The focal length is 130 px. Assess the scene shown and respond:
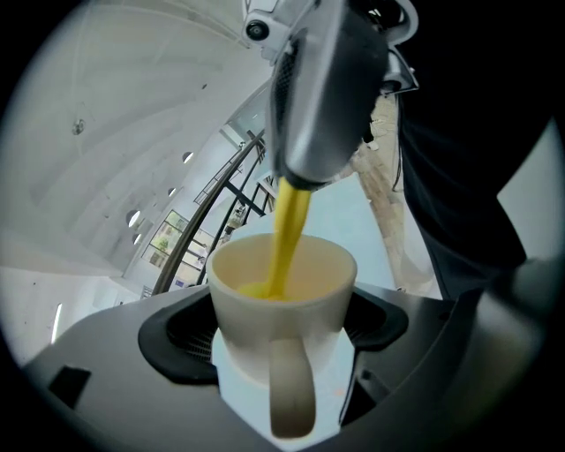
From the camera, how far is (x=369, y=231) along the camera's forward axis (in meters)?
0.315

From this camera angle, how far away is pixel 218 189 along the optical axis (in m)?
1.076

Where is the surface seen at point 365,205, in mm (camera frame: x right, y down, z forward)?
(263, -48, 364)

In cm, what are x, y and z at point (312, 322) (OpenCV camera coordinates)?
(2.0, 6.2, 6.8)

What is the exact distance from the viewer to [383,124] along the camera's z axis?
5.822ft

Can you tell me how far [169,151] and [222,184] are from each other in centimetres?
563.5

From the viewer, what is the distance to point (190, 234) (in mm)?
781

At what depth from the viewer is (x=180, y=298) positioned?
8.1cm

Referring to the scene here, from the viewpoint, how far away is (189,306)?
0.077 m

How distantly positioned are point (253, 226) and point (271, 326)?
0.688 meters

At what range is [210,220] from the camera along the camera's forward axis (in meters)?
6.447

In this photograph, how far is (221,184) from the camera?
1.113m

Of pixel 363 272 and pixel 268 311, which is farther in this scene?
pixel 363 272

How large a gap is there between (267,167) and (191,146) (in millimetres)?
5303

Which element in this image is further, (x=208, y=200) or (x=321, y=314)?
(x=208, y=200)

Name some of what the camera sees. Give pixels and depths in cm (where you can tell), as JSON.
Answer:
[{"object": "cup", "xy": [282, 327], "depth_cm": 6.5}, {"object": "yellow brush", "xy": [290, 233]}]

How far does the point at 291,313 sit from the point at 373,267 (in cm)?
29.1

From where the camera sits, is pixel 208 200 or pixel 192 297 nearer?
pixel 192 297
